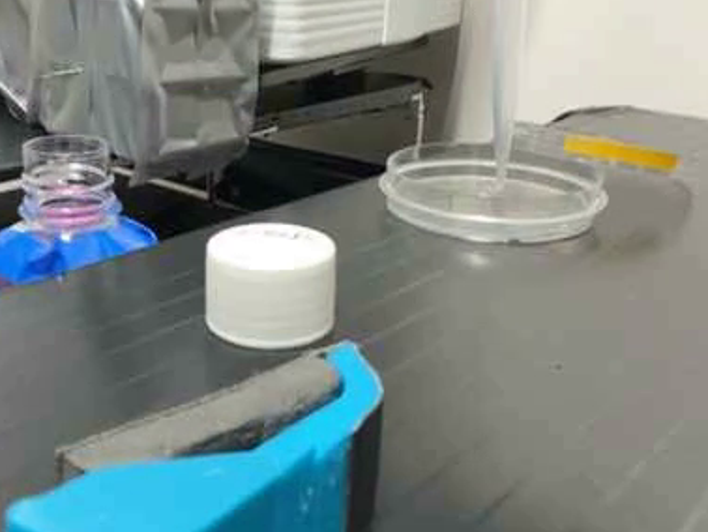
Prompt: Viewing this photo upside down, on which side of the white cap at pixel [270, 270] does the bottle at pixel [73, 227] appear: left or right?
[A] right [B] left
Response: A

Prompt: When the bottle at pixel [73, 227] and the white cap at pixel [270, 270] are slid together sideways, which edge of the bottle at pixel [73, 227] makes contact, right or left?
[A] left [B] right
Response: B

